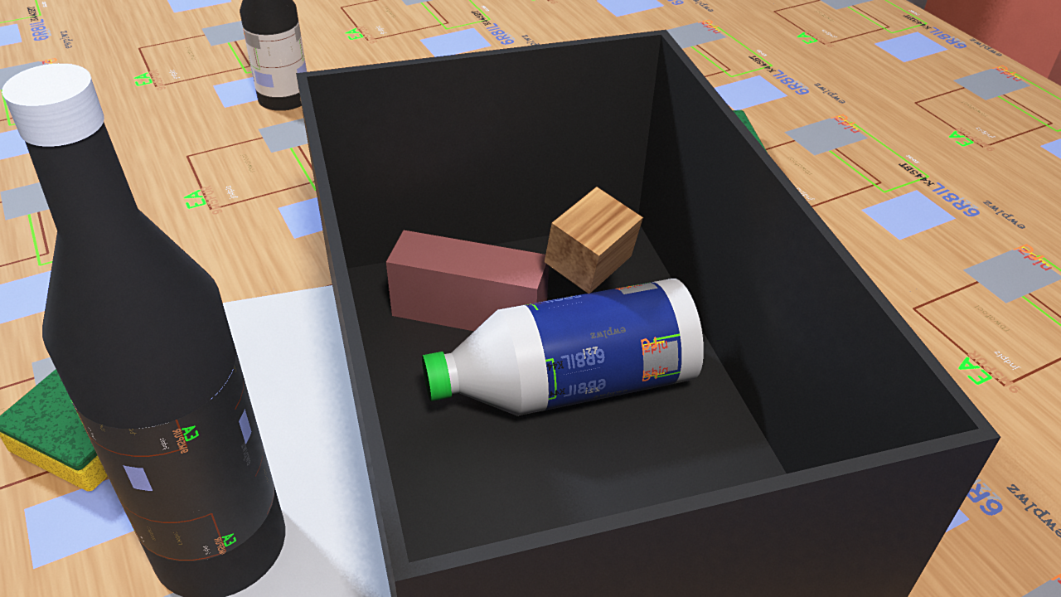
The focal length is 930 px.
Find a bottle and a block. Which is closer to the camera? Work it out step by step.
Bottle: at (146, 354), depth ≈ 38.9 cm
Block: at (461, 279), depth ≈ 63.8 cm
Compare the depths: 38.9 < 63.8
Closer: bottle
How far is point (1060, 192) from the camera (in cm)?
81.4
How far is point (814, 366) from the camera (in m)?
0.525
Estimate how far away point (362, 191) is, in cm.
67.3
